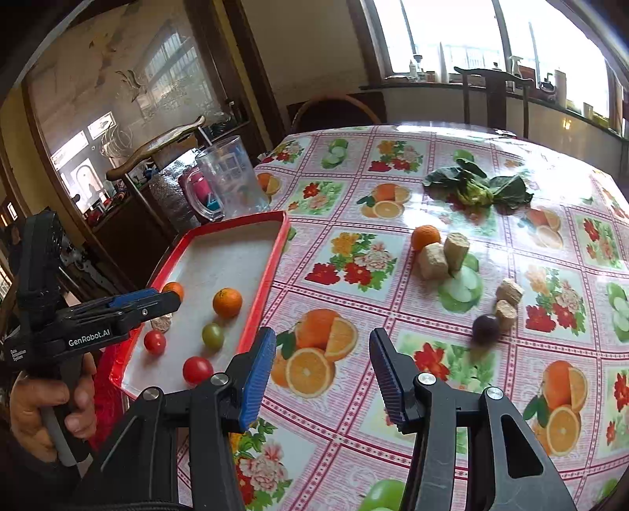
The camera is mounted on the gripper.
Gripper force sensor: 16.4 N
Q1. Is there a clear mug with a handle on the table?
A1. Yes, there is.

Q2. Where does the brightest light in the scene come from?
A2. The brightest light comes through the windows at the top right.

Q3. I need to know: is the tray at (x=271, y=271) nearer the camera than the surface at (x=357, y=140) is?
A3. Yes.

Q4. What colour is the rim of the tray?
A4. The rim of the tray is red.

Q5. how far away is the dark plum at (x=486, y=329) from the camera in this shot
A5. Seen from the camera, the dark plum at (x=486, y=329) lies at a depth of 17 centimeters.

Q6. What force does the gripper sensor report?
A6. The gripper force sensor reports 16.4 N.

